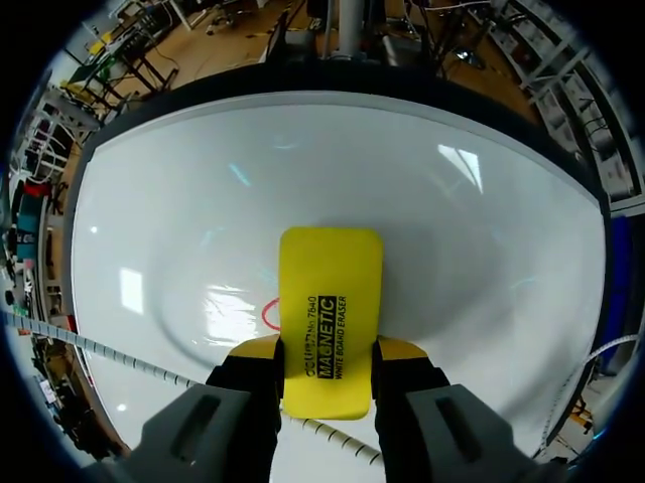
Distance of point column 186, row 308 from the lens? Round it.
12 centimetres
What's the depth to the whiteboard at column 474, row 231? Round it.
12 centimetres
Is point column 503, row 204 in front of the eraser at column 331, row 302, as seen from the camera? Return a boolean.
False
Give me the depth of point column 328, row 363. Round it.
9 centimetres
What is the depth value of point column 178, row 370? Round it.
12 centimetres
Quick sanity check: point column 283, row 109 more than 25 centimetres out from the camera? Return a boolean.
False
